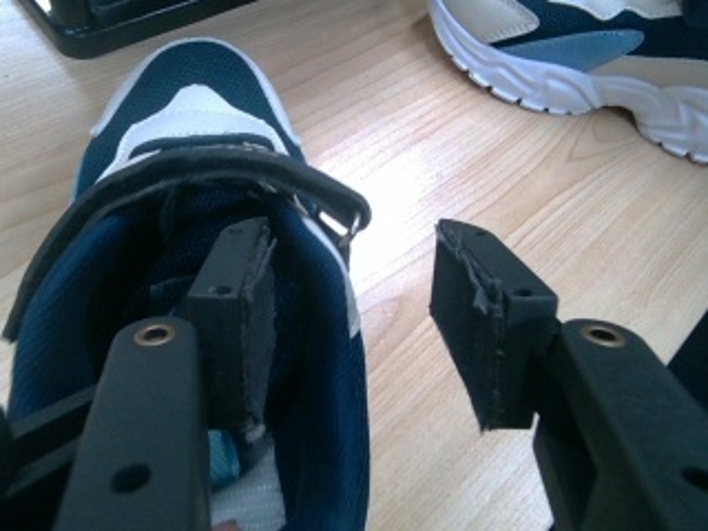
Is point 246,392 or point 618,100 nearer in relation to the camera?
point 246,392

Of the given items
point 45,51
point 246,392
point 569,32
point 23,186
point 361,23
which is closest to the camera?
point 246,392

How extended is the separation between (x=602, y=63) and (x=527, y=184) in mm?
77

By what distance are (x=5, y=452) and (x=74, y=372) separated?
32 mm

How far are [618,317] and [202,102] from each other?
0.206m

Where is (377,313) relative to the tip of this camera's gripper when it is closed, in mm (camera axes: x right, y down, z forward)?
(12, 24, 94)

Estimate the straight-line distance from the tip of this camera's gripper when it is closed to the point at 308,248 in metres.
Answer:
0.013

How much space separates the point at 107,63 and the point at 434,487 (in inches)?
9.42

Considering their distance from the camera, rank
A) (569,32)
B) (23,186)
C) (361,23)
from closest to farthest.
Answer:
1. (23,186)
2. (569,32)
3. (361,23)

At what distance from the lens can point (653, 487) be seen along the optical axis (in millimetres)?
49

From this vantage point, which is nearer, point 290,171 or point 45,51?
point 290,171

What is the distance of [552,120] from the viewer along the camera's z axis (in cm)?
28.7

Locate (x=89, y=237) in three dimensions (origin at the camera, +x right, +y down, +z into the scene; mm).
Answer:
(-47, -5, 82)

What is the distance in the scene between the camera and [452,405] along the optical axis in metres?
0.192

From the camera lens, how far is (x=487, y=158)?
10.21 inches

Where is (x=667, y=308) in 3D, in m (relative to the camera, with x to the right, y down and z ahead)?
(0.152, 0.021, 0.243)

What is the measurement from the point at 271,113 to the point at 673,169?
0.809ft

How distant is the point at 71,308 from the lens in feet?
0.266

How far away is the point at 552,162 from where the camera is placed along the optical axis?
270 millimetres

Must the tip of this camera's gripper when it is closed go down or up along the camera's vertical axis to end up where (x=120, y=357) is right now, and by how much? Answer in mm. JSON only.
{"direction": "down", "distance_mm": 18}

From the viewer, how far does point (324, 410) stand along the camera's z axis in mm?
95

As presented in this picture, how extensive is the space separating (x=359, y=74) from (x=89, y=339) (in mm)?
220

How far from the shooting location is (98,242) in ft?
0.274

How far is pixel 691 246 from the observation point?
26.7cm

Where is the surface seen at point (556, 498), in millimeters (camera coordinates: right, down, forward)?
(29, 34, 71)

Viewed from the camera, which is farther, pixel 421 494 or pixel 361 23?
pixel 361 23

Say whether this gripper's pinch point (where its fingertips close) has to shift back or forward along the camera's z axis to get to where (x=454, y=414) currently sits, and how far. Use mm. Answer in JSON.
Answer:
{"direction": "forward", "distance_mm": 83}
